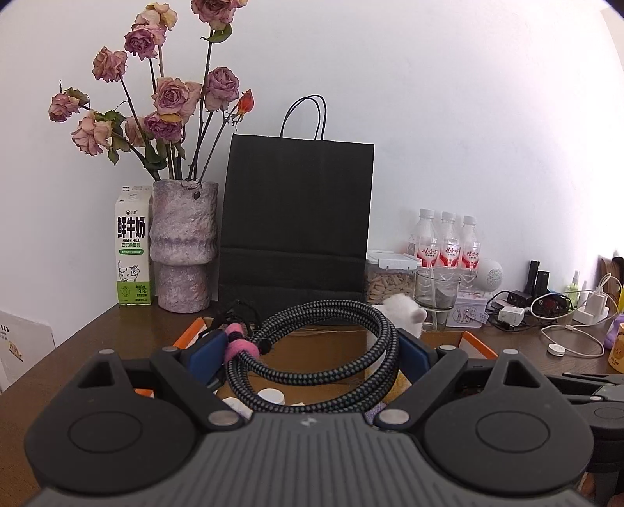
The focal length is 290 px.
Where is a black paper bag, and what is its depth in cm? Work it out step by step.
Pixel: (297, 197)
Edges: (223, 205), (368, 216)
Size in pixels = sqrt((368 - 223)^2 + (216 - 205)^2) = 145 px
Actual size: about 24.9 cm
Distance = focal length * actual size / size in pixels = 290 * 24.9 / 145 = 49.8 cm
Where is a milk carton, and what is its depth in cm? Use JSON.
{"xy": [135, 289], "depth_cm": 49.8}
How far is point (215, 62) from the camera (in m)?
0.517
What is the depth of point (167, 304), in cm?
49.8
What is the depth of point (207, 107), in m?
0.388
